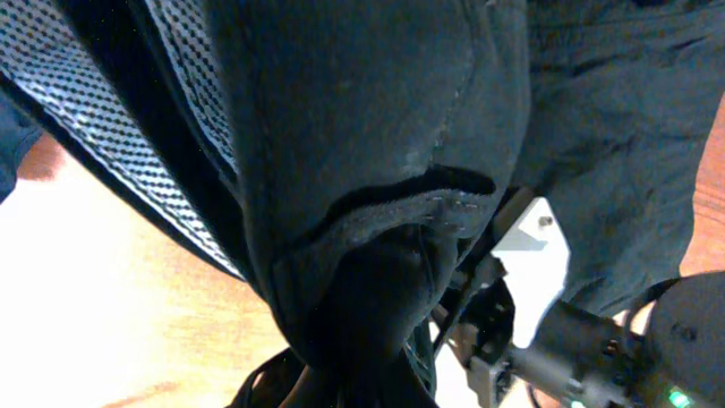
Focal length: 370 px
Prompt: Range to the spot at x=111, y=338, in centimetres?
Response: 28.8 centimetres

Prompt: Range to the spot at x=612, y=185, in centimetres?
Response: 31.8 centimetres

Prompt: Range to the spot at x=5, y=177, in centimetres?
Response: 22.0 centimetres

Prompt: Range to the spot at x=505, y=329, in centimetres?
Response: 20.8 centimetres

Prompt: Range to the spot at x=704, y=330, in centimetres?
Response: 14.1 centimetres

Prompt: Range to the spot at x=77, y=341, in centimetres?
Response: 28.4 centimetres

